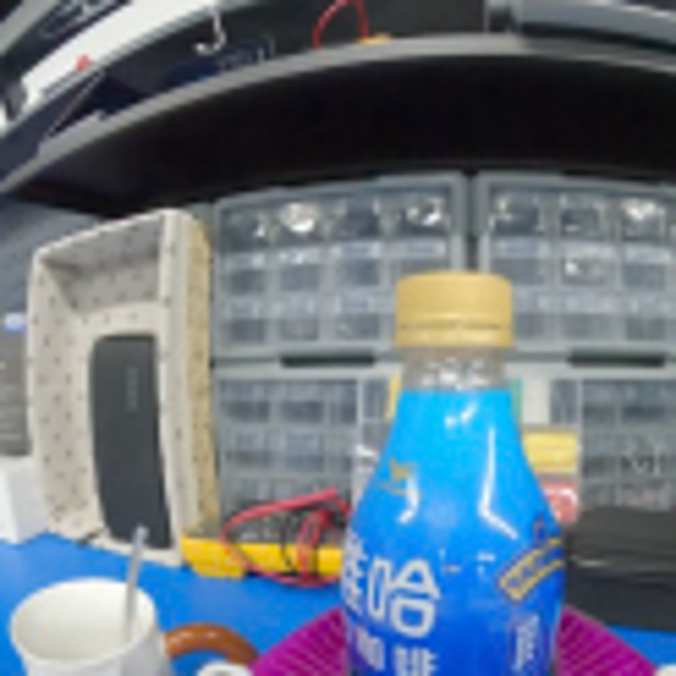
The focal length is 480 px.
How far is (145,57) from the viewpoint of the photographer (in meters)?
0.585

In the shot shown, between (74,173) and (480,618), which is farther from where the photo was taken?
(74,173)

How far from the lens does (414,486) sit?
9.2cm

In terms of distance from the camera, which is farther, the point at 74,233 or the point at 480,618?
the point at 74,233

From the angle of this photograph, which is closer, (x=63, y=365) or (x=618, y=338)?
(x=618, y=338)

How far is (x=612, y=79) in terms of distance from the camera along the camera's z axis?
309mm

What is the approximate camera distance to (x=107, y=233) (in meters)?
0.478

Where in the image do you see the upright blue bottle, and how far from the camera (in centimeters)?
(453, 568), 8.2 centimeters

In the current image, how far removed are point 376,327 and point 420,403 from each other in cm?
37.5

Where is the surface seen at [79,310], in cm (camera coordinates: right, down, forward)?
(-35.4, -4.9, 57.7)

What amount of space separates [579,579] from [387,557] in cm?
26.9

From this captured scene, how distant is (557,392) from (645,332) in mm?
122

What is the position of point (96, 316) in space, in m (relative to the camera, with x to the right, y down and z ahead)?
(-0.320, -0.039, 0.568)

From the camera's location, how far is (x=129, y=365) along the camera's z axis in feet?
1.480

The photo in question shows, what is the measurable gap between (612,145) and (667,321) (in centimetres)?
21.4

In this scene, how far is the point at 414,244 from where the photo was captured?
46.3 centimetres

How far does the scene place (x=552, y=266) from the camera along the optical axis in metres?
0.424

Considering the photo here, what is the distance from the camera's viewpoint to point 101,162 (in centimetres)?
50.4
